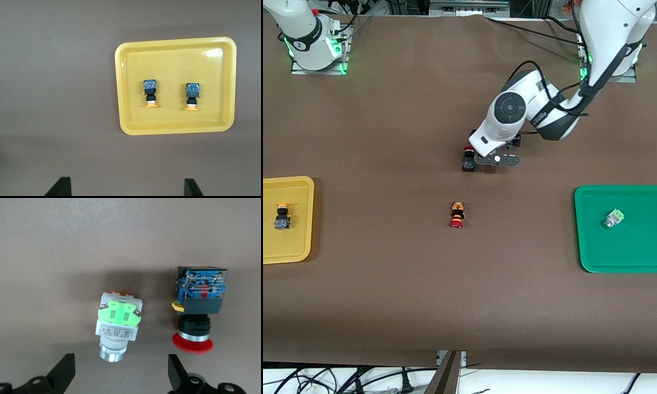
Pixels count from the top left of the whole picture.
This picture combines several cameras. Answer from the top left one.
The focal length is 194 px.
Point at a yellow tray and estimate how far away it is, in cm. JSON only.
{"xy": [176, 42], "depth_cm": 52.8}
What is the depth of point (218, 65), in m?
0.555
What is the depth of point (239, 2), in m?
0.519
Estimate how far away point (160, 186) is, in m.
0.632
